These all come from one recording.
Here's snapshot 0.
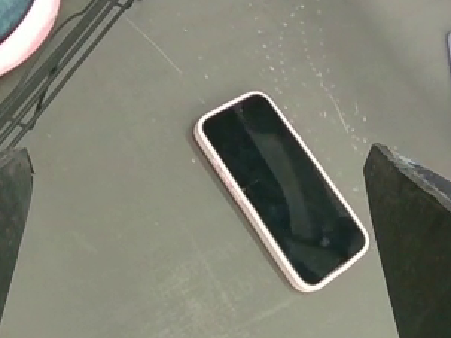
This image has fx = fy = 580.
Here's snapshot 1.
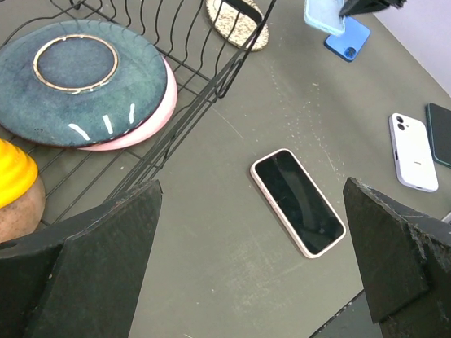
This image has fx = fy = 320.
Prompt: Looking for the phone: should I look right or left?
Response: right

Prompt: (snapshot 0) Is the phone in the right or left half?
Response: right

